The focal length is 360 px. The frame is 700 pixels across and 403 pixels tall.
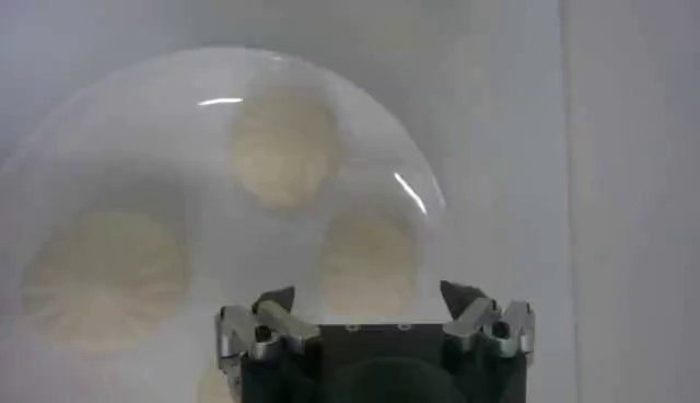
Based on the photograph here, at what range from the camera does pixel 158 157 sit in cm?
23.9

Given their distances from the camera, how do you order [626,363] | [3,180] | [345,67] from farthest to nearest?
[626,363]
[345,67]
[3,180]

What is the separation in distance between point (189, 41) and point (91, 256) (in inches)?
6.45

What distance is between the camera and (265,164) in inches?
10.53

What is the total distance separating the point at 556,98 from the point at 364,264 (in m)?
0.312

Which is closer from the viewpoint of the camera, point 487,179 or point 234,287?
point 234,287

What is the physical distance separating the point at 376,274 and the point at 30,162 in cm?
24.3

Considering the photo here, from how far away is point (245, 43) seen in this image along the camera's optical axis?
27.6 centimetres

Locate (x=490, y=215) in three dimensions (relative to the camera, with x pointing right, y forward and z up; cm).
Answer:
(13.8, 35.5, -0.8)

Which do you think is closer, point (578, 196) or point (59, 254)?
point (59, 254)

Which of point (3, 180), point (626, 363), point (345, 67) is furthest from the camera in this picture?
point (626, 363)

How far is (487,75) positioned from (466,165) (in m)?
0.106

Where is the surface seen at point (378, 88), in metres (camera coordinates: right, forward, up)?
(0.024, 0.320, 0.106)

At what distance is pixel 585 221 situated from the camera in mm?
386

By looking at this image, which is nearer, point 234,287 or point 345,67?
point 234,287

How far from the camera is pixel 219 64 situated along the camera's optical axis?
10.39 inches

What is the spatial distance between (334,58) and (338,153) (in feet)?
0.285

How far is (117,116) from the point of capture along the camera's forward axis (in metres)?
0.230

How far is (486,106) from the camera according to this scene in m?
0.369

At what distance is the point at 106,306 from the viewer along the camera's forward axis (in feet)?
0.723

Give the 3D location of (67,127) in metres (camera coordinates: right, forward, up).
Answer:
(-0.179, 0.220, 0.050)

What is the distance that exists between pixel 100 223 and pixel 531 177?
1.279 feet

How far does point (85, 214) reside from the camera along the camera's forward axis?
220 mm
